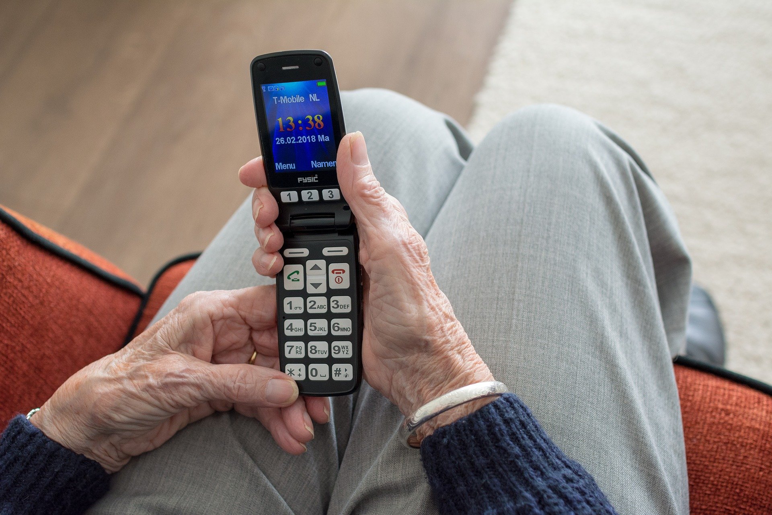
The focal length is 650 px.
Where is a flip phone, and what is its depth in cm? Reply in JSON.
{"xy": [309, 221], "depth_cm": 40.2}
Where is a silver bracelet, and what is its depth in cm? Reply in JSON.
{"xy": [445, 406], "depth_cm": 34.0}
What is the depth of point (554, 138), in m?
0.443
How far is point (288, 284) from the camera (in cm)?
39.6
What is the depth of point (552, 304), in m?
0.381
